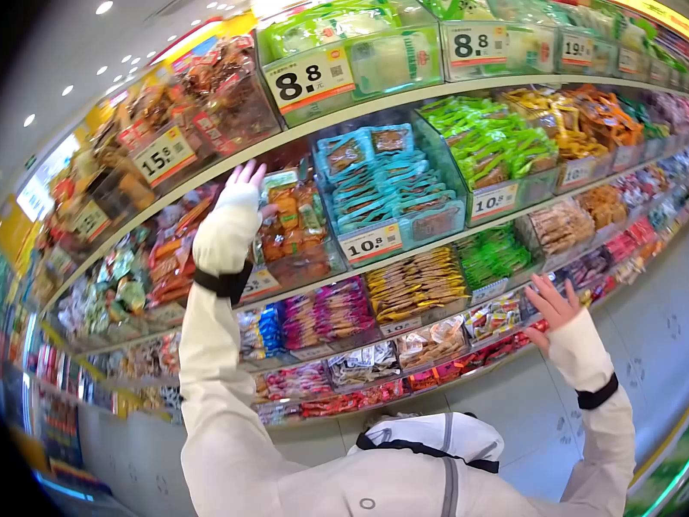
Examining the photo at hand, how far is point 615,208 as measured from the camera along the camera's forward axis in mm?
467

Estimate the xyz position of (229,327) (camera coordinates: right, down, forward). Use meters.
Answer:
(-0.154, 0.091, 0.321)

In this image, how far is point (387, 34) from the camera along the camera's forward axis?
0.701 feet

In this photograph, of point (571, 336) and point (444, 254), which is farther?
point (444, 254)

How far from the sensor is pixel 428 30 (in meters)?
0.21

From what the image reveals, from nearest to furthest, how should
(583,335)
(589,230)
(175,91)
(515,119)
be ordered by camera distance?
(583,335), (175,91), (515,119), (589,230)

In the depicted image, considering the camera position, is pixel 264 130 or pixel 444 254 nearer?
pixel 264 130

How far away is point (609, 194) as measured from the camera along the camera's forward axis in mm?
489

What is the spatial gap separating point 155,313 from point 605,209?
3.848 ft

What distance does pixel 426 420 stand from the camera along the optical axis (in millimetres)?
485

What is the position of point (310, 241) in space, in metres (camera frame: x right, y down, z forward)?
(-0.053, -0.025, 0.409)

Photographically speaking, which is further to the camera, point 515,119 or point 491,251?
point 491,251

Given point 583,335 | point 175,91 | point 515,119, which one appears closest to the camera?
point 583,335

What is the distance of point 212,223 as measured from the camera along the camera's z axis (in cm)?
29.8

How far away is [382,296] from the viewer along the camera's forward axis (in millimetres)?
566

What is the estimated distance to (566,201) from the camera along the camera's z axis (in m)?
0.54

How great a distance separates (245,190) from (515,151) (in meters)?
0.42

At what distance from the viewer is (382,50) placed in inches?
8.93

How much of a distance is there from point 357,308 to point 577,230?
591 millimetres

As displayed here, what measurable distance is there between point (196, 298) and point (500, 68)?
0.51 metres

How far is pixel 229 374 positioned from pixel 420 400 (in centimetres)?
121.3

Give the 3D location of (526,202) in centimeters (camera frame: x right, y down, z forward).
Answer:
(33.8, -10.4, 40.3)

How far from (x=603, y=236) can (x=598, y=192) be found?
0.14 m
